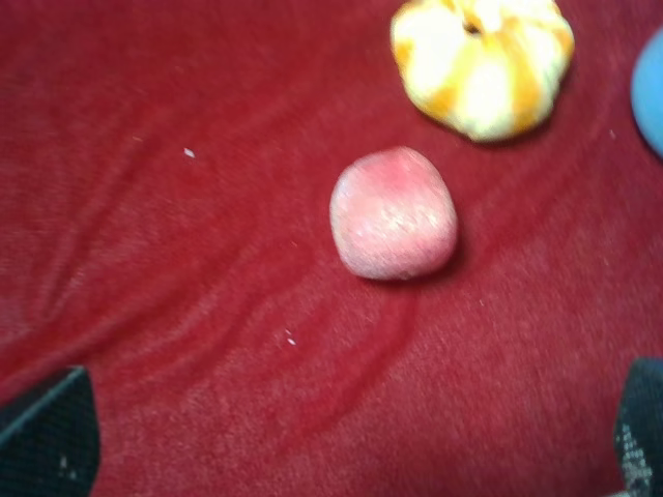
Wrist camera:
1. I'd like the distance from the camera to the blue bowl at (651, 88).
37.7 cm
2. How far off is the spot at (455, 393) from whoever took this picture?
36.5 cm
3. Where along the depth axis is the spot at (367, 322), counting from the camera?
36.8 cm
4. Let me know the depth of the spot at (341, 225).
33.0 cm
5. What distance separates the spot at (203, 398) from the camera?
35.3 cm
